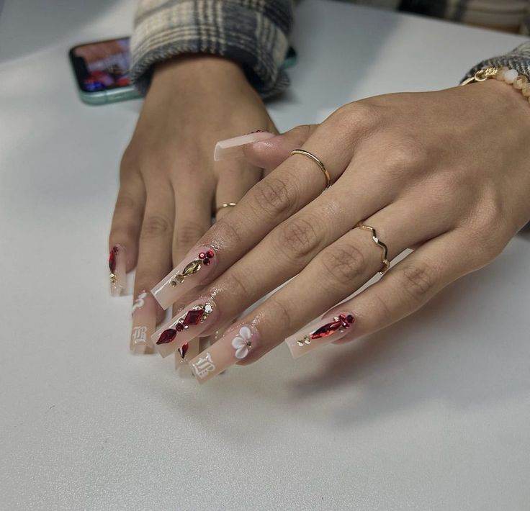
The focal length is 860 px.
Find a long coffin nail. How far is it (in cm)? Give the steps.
Position in the image: (320, 333)
Edge pixels: (289, 348), (354, 317)
Apparent size = sqrt((354 - 289)^2 + (348 - 317)^2) = 72 px
True size: about 2.7 cm
Distance from the camera = focal length * true size / apparent size = 860 * 2.7 / 72 = 32.2 cm
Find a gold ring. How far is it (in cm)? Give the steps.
Position in the image: (379, 245)
Edge pixels: (361, 222), (388, 268)
Apparent size = sqrt((388 - 361)^2 + (268 - 222)^2) = 53 px
True size: about 2.0 cm
Distance from the camera = focal length * true size / apparent size = 860 * 2.0 / 53 = 32.5 cm
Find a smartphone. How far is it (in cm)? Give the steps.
Position in the image: (103, 71)
Edge pixels: (92, 42), (114, 101)
Apparent size = sqrt((114 - 92)^2 + (101 - 42)^2) = 63 px
True size: about 3.5 cm
Distance from the camera = focal length * true size / apparent size = 860 * 3.5 / 63 = 47.8 cm
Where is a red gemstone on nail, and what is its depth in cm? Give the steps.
Position in the image: (326, 329)
Edge pixels: (310, 337), (341, 322)
Apparent size = sqrt((341 - 310)^2 + (337 - 322)^2) = 34 px
True size: about 1.3 cm
Distance from the camera = focal length * true size / apparent size = 860 * 1.3 / 34 = 32.9 cm
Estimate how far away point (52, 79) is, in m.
0.478
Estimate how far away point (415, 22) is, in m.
0.523
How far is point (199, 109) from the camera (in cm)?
42.1
